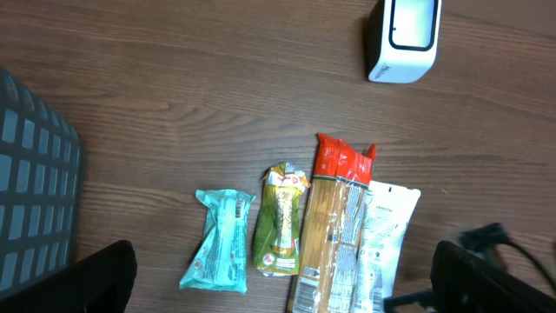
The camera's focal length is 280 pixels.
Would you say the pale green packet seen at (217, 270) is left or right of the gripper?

With the gripper as reference, the pale green packet seen at (217, 270) sits to the left.

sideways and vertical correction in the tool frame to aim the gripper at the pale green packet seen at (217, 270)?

The alignment correction needed for the pale green packet seen at (217, 270) in gripper coordinates is 7.4 cm left and 20.1 cm down.

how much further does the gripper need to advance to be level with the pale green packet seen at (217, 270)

The axial distance from the jaws to the pale green packet seen at (217, 270) is 17.4 cm.

